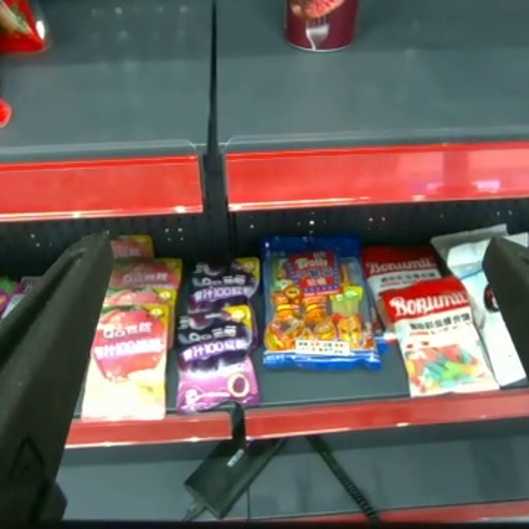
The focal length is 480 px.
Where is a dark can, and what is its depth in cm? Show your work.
Position in the image: (316, 36)
Edge pixels: (285, 25), (354, 25)
Size in the image = 354 - 285 = 69 px
True size ≈ 5.9 cm
Depth = focal length × true size / size in the image = 480 × 5.9 / 69 = 41.0 cm
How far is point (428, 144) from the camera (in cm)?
31.6
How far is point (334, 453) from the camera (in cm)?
92.9
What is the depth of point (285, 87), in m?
0.37
